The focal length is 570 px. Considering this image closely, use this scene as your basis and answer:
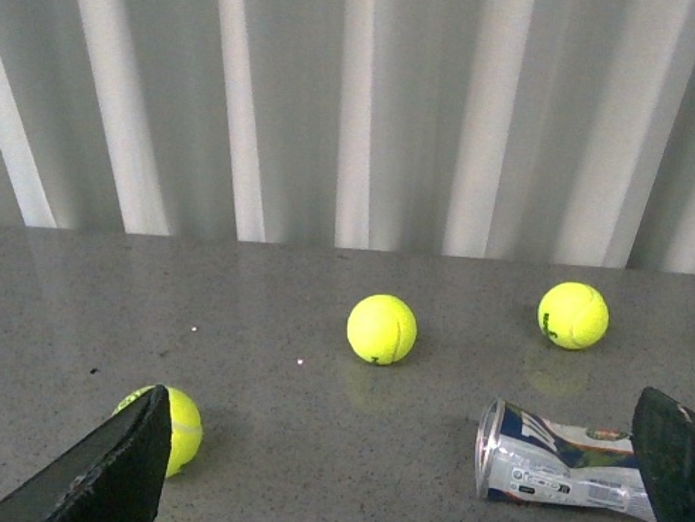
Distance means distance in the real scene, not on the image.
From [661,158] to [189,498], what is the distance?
2.119ft

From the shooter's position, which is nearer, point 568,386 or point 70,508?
point 70,508

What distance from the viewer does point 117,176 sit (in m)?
0.747

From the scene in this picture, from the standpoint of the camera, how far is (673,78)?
0.639 metres

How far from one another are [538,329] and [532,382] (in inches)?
3.77

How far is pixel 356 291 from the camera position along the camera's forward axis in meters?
0.679

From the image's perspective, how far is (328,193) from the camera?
745mm

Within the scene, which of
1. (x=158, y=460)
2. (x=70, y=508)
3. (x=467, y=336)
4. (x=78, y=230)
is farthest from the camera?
(x=78, y=230)

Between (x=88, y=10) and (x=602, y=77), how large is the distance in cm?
58.6

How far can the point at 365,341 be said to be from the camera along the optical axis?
53.1 cm

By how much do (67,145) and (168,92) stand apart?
17.5 cm

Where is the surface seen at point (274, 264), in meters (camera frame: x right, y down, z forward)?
(-0.094, 0.005, 0.729)

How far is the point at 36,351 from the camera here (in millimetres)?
548

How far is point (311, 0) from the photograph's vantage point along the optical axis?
0.636 meters

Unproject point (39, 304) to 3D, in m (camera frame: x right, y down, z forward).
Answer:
(-0.343, 0.048, 0.623)

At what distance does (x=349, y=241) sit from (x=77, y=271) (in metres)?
0.346

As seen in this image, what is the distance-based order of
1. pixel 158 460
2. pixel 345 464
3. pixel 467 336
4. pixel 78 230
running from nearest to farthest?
pixel 158 460 → pixel 345 464 → pixel 467 336 → pixel 78 230

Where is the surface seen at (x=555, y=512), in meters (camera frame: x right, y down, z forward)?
(0.154, 0.187, 0.409)

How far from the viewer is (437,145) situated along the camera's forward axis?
0.709 m

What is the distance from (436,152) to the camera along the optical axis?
0.713 metres

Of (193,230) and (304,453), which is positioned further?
(193,230)

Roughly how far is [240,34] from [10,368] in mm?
420

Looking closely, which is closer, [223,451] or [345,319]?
[223,451]
